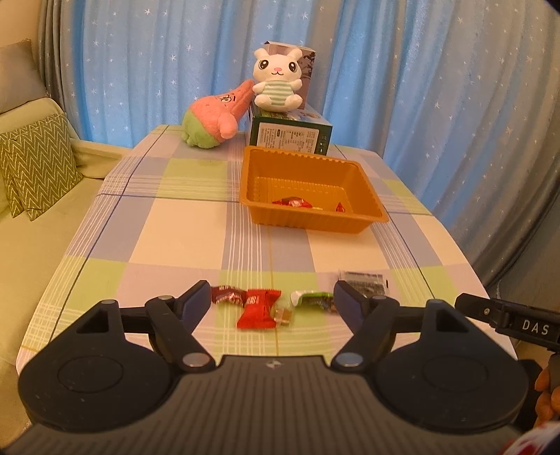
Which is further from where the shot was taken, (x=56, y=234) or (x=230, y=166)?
(x=56, y=234)

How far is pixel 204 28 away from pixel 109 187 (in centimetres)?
68.8

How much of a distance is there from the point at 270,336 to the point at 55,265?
813 mm

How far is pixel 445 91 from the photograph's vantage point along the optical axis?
735 millimetres

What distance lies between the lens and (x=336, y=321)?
13.29 inches

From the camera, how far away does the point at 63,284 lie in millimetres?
287

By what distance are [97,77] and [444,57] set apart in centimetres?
152.3

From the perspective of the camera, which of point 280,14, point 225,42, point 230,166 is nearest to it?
point 230,166

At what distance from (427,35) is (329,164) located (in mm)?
681

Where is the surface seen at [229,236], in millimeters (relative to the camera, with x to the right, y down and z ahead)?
(-75, 25, 439)

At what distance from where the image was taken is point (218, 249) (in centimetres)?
41.1

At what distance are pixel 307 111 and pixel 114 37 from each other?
0.982 metres

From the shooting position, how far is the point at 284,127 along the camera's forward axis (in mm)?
612

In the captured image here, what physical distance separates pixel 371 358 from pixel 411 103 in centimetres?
103.0

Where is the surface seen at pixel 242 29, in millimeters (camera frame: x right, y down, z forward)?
(-114, -702, 763)

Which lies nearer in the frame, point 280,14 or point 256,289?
point 256,289

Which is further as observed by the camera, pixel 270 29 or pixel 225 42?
pixel 225 42

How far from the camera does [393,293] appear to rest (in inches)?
15.39

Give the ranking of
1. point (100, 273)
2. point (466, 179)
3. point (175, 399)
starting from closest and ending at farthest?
point (175, 399), point (100, 273), point (466, 179)

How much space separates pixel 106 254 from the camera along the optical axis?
0.353 m

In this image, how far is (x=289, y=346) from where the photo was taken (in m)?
0.299

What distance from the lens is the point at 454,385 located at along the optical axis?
0.137ft

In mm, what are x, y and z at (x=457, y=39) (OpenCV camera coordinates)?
(673, -664, 593)
